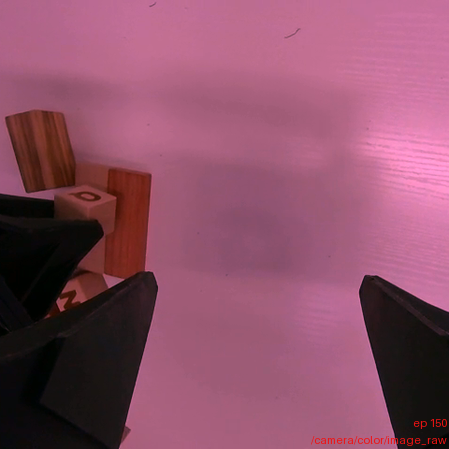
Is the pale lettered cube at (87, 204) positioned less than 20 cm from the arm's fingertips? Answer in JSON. {"value": true}
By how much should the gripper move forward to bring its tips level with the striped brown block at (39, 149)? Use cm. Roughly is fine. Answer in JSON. {"value_cm": 15}
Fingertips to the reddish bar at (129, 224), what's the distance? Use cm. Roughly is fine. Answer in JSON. {"value_cm": 18}
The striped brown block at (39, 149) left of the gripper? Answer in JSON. {"value": true}
